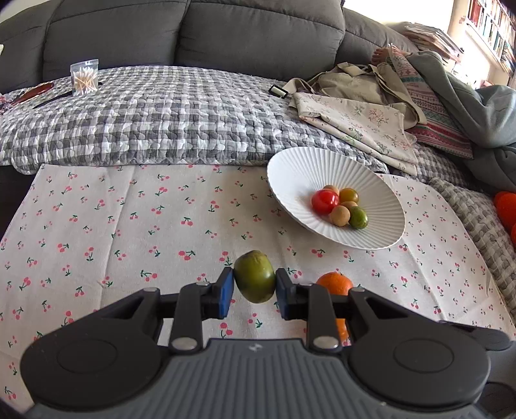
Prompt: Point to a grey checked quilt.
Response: (x=161, y=116)

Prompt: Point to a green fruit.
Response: (x=255, y=280)

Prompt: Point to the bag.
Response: (x=358, y=106)

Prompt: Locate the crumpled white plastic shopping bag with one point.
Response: Not in frame.

